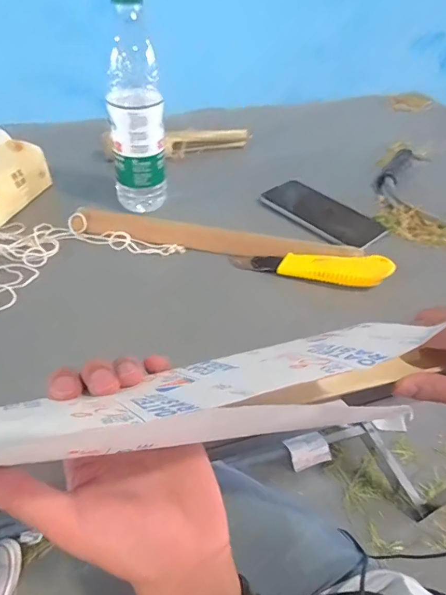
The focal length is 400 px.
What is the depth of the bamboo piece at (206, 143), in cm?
63.6
